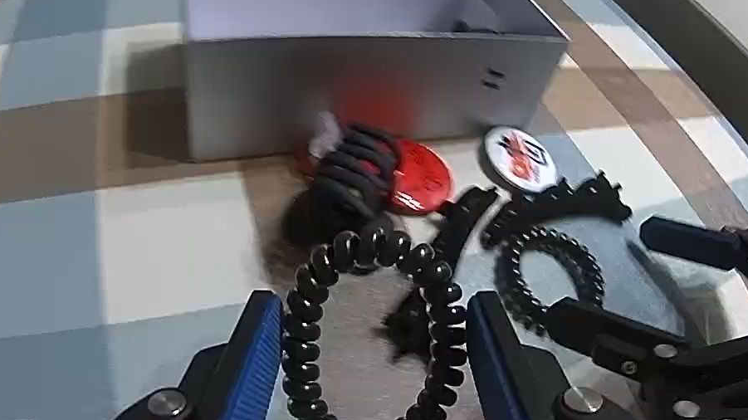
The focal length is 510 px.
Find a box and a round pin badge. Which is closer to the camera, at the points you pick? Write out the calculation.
Box: at (417, 41), depth ~ 20.5 cm
Round pin badge: at (519, 161), depth ~ 25.4 cm
Compare the depths: 20.5 < 25.4
Closer: box
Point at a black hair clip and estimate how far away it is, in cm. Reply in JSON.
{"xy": [597, 194], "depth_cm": 24.6}
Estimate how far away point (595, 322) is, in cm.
15.6
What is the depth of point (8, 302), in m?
0.151
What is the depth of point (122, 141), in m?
0.214
